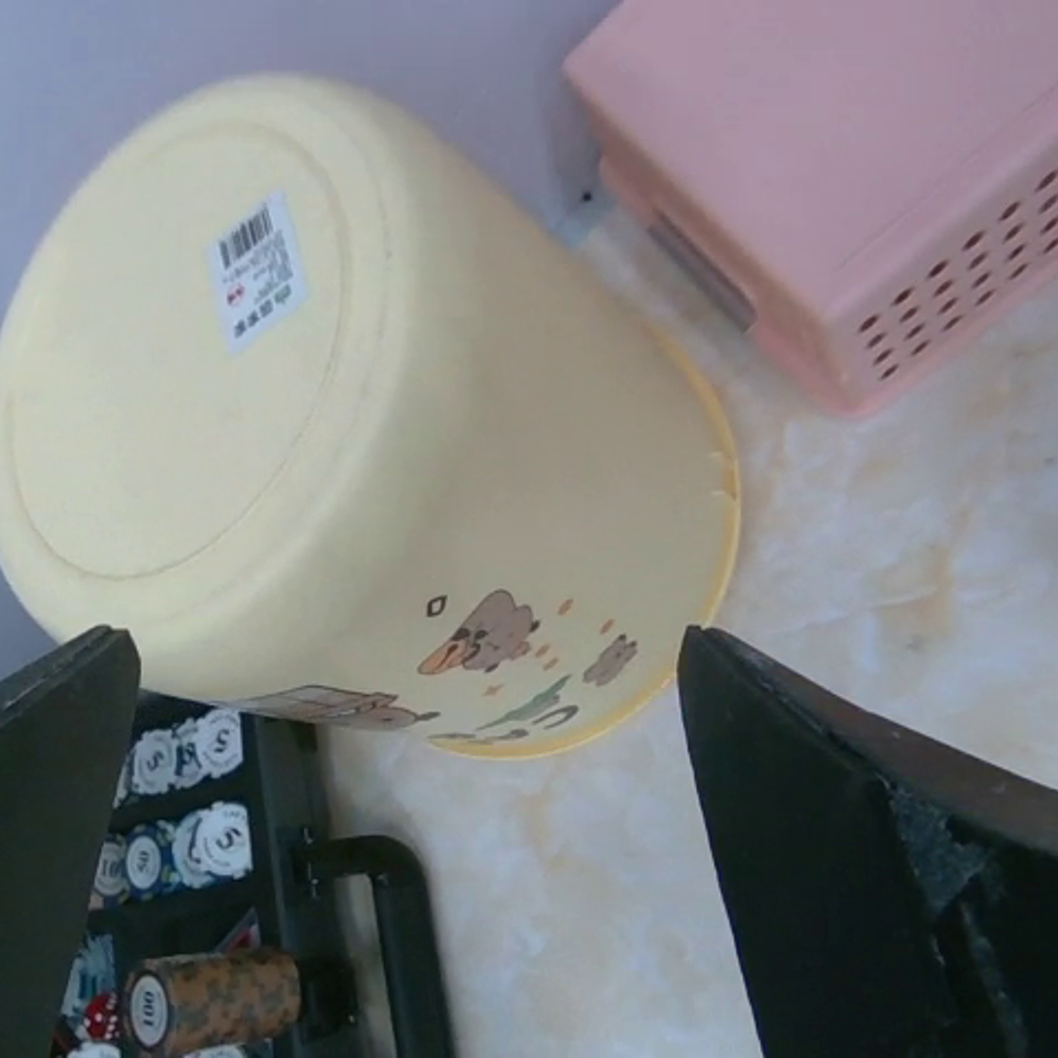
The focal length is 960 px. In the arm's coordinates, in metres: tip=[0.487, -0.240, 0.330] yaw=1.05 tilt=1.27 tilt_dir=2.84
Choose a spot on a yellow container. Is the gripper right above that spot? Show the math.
Yellow container: pixel (358, 463)
Where the gripper would land: (824, 778)
Offset right in the image ≈ -0.055 m
Offset up in the image ≈ 0.066 m
Image right, in the arm's axes = (cos(yaw), sin(yaw)) = (cos(1.05), sin(1.05)) = (0.498, 0.867)
Image up, in the arm's axes = (-sin(yaw), cos(yaw)) = (-0.867, 0.498)
Move = offset right × image right + offset up × image up = -0.055 × (0.498, 0.867) + 0.066 × (-0.867, 0.498) = (-0.085, -0.015) m
New position = tip + move = (0.487, -0.240) + (-0.085, -0.015) = (0.402, -0.255) m
Length of the move = √((-0.085)² + (-0.015)²) = 0.086 m
Lined up (within 0.02 m)? 0.086 ≥ 0.02, so no
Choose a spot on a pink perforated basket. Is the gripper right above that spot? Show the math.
Pink perforated basket: pixel (878, 155)
Where the gripper would land: (824, 778)
Offset right in the image ≈ 0.067 m
Offset up in the image ≈ 0.215 m
Image right, in the arm's axes = (cos(yaw), sin(yaw)) = (cos(1.05), sin(1.05)) = (0.498, 0.867)
Image up, in the arm's axes = (-sin(yaw), cos(yaw)) = (-0.867, 0.498)
Move = offset right × image right + offset up × image up = 0.067 × (0.498, 0.867) + 0.215 × (-0.867, 0.498) = (-0.153, 0.165) m
New position = tip + move = (0.487, -0.240) + (-0.153, 0.165) = (0.334, -0.075) m
Length of the move = √((-0.153)² + 0.165²) = 0.225 m
Lined up (within 0.02 m)? 0.225 ≥ 0.02, so no
